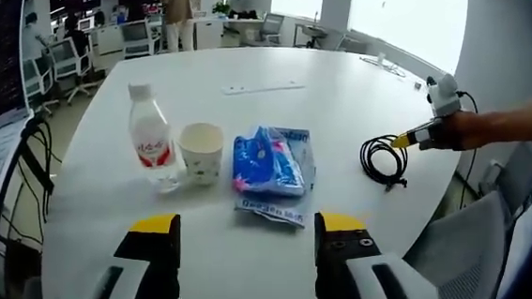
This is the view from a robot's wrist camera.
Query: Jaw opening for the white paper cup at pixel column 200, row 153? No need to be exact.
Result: 2 inches
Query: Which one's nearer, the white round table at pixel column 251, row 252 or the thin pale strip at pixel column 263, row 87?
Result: the white round table
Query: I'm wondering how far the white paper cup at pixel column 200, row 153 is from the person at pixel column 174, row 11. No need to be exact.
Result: 98 inches
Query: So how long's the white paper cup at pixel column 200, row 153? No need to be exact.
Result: 4 inches
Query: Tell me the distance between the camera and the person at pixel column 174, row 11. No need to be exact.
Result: 81 inches
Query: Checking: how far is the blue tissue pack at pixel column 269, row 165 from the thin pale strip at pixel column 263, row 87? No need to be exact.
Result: 15 inches
